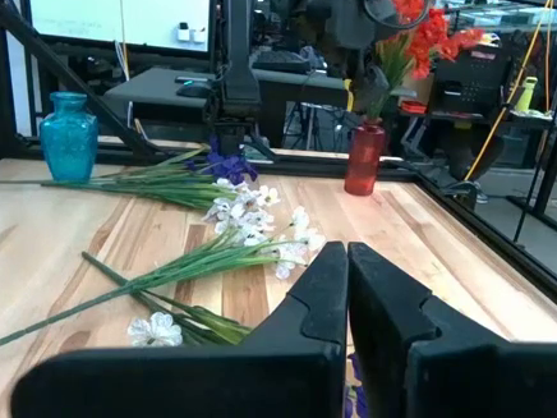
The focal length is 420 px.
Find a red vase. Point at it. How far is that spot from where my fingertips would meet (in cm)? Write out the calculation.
Where the fingertips would meet: at (354, 259), depth ≈ 10.9 cm
Red vase: at (366, 157), depth ≈ 68.7 cm
Ahead = object depth − fingertip depth = 68.7 − 10.9 = 57.8 cm
Right of the fingertips ≈ 7.5 cm
Down from the fingertips ≈ -7.0 cm
Straight-line distance = √(ahead² + right² + down²) = √(57.8² + 7.5² + (-7.0)²) = 58.7 cm
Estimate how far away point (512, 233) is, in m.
2.87
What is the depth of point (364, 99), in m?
0.54
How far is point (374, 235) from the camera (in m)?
0.57
